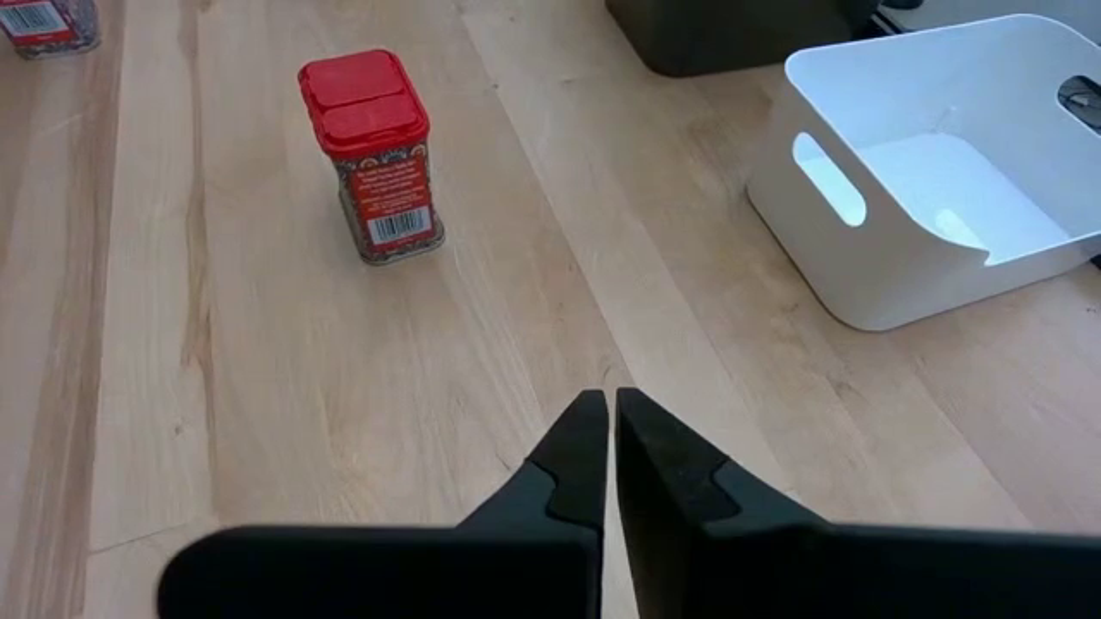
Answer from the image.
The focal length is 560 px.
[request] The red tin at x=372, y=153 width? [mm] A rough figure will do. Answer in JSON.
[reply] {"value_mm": 41}
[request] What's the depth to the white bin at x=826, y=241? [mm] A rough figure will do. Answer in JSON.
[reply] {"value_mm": 284}
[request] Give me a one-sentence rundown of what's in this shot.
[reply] A black gripper points over a light wood surface with a red-lidded spice container, part of a similar one at the top left, an open white bin with handle cutouts on the right, and part of a dark object at the top.
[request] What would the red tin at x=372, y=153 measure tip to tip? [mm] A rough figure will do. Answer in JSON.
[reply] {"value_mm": 100}
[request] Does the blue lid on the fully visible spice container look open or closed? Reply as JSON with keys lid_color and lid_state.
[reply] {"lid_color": "red, not blue", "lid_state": "closed"}
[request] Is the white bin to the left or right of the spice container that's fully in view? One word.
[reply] Right
